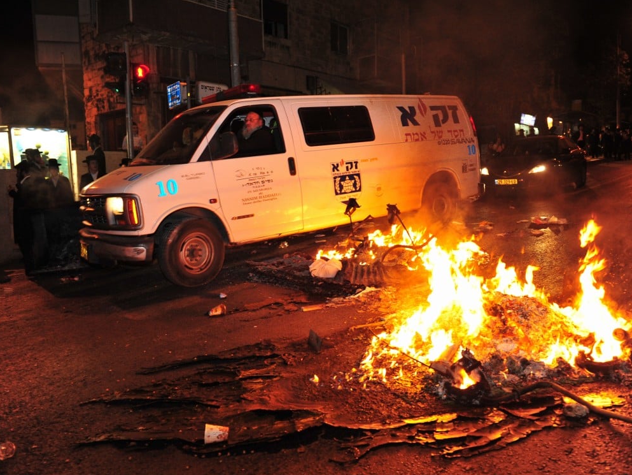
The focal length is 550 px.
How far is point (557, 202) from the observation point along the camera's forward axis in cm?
1267

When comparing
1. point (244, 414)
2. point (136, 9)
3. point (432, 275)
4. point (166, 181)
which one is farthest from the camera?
point (136, 9)

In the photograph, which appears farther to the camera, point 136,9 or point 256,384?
point 136,9

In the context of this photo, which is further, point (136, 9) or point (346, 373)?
point (136, 9)

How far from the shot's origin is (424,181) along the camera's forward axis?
9263 mm

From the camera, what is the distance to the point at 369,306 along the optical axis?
18.6ft

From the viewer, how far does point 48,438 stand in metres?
3.38

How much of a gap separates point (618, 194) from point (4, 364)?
1335cm

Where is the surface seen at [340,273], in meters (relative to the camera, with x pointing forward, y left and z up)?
(6.74, -0.30, -0.44)

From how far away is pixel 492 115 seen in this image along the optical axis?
29.3m

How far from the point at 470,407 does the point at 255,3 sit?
2090 cm

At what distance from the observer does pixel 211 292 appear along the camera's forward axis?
6.86m

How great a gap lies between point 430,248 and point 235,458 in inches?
168

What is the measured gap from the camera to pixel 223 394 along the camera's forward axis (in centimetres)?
384

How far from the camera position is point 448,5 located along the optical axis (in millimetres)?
28132

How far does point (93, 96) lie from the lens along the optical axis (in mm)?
21780

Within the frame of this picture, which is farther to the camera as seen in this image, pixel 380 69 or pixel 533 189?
pixel 380 69

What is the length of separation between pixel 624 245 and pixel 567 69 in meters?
33.6

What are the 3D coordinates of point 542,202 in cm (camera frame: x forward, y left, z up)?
(1289, -538, 83)

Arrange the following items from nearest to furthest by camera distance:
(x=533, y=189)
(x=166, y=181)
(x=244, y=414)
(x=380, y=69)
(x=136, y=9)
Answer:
1. (x=244, y=414)
2. (x=166, y=181)
3. (x=533, y=189)
4. (x=136, y=9)
5. (x=380, y=69)

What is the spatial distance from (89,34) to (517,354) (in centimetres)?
2199

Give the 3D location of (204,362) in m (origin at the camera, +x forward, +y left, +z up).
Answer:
(4.48, 0.90, -1.01)

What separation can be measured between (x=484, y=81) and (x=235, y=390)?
27538mm
